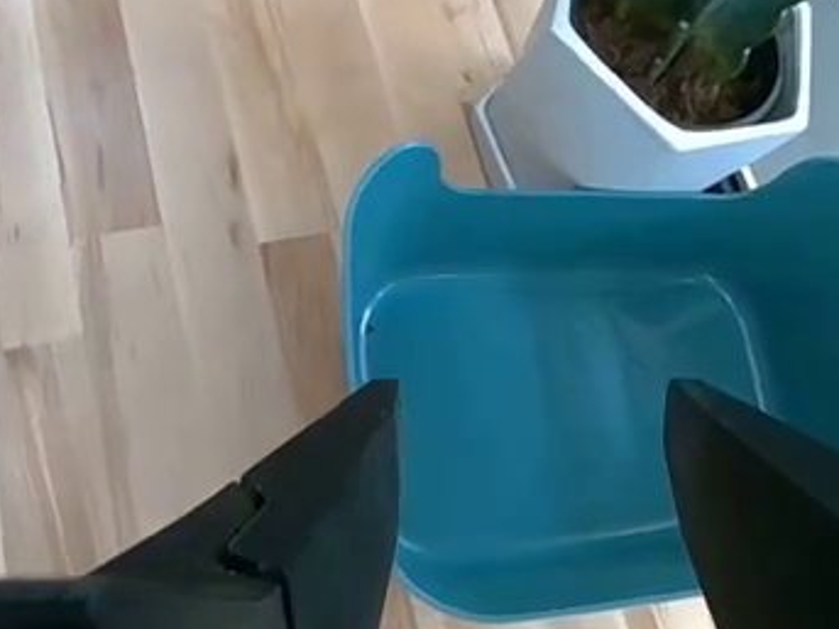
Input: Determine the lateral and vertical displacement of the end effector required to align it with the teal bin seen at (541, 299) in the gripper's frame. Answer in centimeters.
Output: right by 3, down by 11
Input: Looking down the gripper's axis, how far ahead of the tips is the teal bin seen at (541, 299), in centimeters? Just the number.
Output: 31
